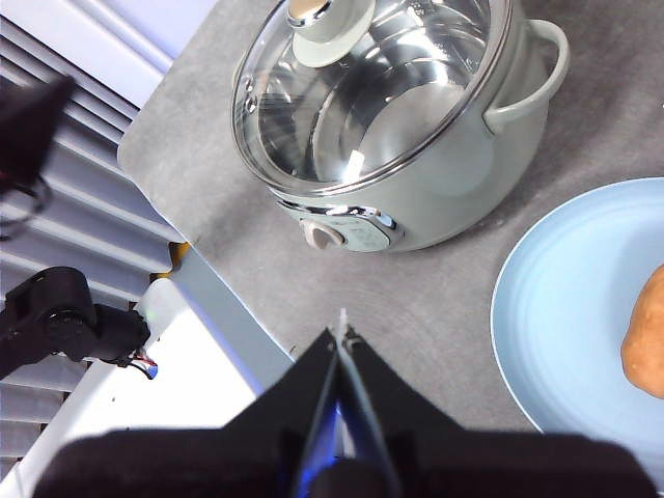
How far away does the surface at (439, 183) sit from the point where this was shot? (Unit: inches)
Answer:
12.9 in
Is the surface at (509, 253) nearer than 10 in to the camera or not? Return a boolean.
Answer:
false
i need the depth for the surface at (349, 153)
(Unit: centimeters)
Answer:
48.7 cm
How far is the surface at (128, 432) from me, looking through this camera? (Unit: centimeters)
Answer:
5.7 cm
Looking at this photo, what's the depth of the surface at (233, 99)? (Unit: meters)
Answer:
0.430 m
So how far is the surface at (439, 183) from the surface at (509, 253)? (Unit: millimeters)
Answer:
102 mm
